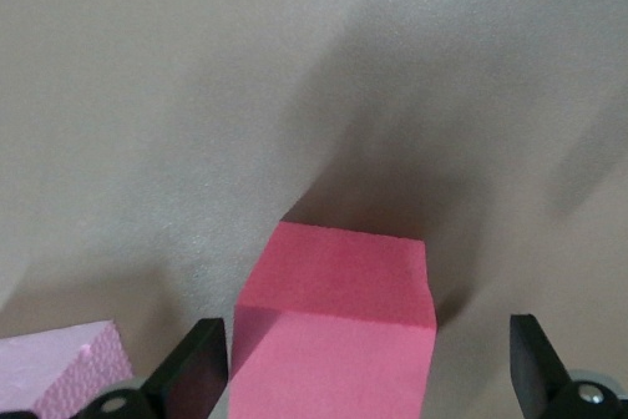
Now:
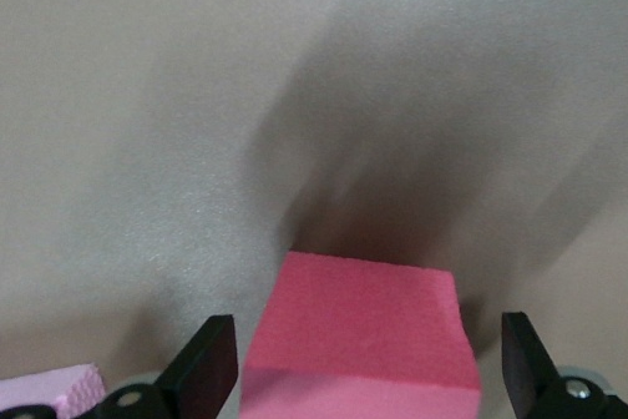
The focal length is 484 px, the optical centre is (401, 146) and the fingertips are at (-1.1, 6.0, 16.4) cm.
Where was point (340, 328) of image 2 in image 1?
[319, 280]
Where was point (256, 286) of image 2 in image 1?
[256, 252]
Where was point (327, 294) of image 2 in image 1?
[310, 255]
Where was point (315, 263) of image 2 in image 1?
[302, 231]
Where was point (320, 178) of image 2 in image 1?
[324, 165]
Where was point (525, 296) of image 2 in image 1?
[515, 277]
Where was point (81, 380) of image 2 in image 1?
[102, 334]
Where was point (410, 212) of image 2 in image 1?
[408, 196]
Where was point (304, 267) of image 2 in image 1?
[292, 233]
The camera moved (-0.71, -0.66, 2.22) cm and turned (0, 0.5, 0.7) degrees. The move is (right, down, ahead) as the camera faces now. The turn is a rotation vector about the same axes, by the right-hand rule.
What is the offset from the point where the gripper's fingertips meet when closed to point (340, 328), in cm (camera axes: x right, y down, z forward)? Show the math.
Match in image 1: (319, 280)
Lens distortion: small
Without the rotation = (319, 280) rotated by (0, -0.5, -0.7) degrees = (316, 281)
Shift in y = 281 - 328 = -47 px
Pixels from centre = 281 - 146 = 135 px
Depth = (focal length · move down - pixels from centre · move ahead) / shift = (484 · (-0.66) - 135 · 2.22) / (-47) = (-319.44 - 299.7) / (-47) = -619.14 / (-47) = 13.2 cm
Right of the camera = (x - centre x) · depth / focal length = (340 - 401) · 13.2 / 484 = -1.7 cm
Down from the camera = (y - centre y) · depth / focal length = (328 - 146) · 13.2 / 484 = 5.0 cm
From the fingertips = (right, down, depth) - fingertips = (-1.7, 5.0, 13.2) - (-1.1, 6.0, 16.4) = (-0.6, -1.0, -3.2) cm
If I closed now, would that point be between the fingertips? maybe
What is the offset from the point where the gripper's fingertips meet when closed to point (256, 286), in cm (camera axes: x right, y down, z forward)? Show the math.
Match in image 1: (256, 252)
Lens distortion: small
Without the rotation = (256, 252) rotated by (0, -0.5, -0.7) degrees = (253, 254)
Shift in y = 254 - 286 = -32 px
Pixels from centre = 254 - 146 = 108 px
Depth = (focal length · move down - pixels from centre · move ahead) / shift = (484 · (-0.66) - 108 · 2.22) / (-32) = (-319.44 - 239.76) / (-32) = -559.2 / (-32) = 17.5 cm
Right of the camera = (x - centre x) · depth / focal length = (256 - 401) · 17.5 / 484 = -5.2 cm
Down from the camera = (y - centre y) · depth / focal length = (286 - 146) · 17.5 / 484 = 5.1 cm
From the fingertips = (right, down, depth) - fingertips = (-5.2, 5.1, 17.5) - (-1.1, 6.0, 16.4) = (-4.1, -0.9, 1.1) cm
If I closed now, would that point be between the fingertips? maybe
